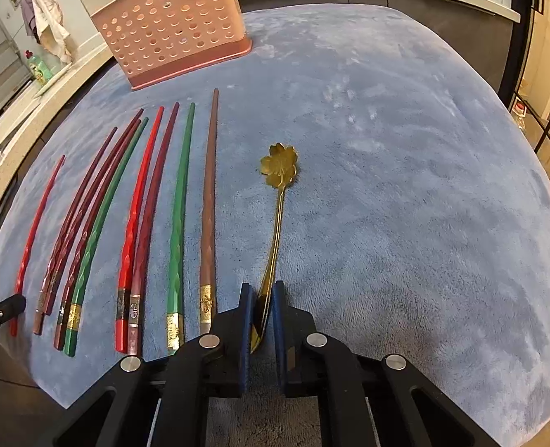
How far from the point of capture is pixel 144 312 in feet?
0.424

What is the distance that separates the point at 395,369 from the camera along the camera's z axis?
0.198ft

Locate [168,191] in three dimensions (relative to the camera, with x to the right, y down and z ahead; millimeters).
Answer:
(-76, -23, 172)

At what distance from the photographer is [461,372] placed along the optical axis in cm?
8.2

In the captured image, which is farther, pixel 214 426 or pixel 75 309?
pixel 75 309

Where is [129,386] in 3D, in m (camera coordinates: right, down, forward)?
(-0.039, 0.044, 0.050)

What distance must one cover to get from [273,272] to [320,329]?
1.47 inches

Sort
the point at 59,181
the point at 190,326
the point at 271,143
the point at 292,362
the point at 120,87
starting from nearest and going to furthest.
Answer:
1. the point at 292,362
2. the point at 190,326
3. the point at 271,143
4. the point at 59,181
5. the point at 120,87

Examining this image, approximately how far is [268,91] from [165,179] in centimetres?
12.1

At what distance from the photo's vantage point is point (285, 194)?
0.497ft

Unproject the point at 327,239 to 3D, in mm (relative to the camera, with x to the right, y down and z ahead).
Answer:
(28, 8, 132)

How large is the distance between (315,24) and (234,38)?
0.143 metres

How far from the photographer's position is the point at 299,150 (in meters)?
0.167

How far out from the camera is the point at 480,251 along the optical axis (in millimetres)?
110

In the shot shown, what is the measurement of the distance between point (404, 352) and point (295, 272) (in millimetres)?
68

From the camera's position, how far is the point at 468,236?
0.116 meters

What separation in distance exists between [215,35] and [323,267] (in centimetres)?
29.8

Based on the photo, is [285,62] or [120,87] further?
[120,87]

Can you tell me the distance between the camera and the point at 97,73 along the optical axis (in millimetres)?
475

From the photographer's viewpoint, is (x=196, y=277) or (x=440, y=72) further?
(x=440, y=72)

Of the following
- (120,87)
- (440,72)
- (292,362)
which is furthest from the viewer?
(120,87)

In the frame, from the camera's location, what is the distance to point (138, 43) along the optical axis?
23.5 cm

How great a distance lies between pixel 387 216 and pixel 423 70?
0.194 m
